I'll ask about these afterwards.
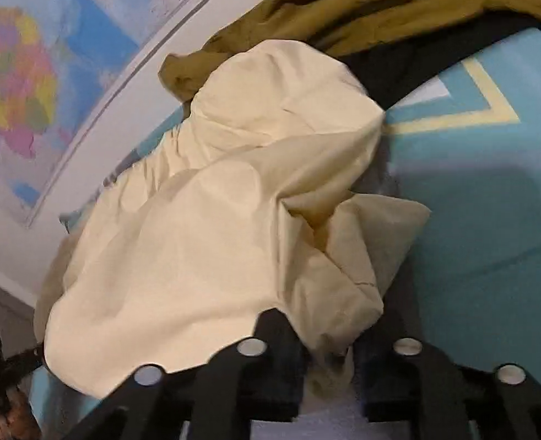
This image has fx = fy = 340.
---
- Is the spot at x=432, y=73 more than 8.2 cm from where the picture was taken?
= yes
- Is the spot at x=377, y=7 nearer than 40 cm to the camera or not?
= yes
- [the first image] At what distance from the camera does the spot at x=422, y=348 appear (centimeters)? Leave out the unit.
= 7.3
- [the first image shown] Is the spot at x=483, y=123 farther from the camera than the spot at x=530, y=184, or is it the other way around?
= spot at x=483, y=123
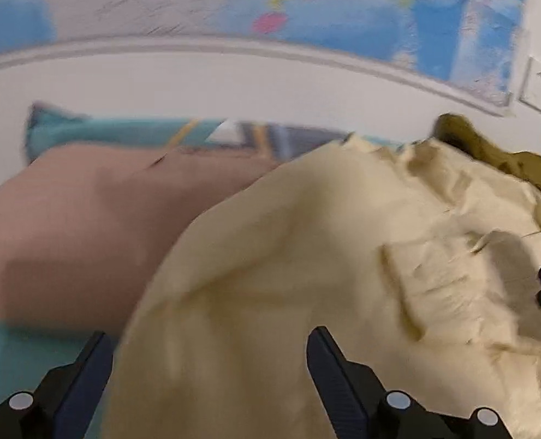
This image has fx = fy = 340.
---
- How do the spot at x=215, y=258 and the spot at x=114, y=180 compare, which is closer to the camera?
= spot at x=215, y=258
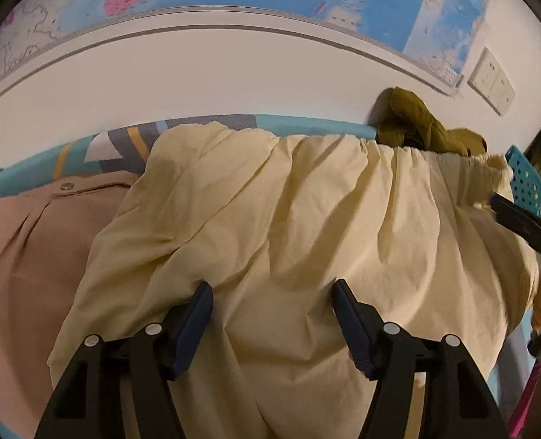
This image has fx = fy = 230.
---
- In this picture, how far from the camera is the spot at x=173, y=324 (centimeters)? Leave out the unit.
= 7.4
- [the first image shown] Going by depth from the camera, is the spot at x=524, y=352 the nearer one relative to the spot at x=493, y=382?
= no
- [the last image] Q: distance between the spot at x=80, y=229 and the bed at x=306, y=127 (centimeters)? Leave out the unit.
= 22.9
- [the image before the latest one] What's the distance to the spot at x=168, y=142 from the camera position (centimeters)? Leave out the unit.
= 38.6
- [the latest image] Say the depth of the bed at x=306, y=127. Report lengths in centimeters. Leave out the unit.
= 22.8
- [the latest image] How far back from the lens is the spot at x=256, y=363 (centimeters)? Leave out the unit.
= 9.1
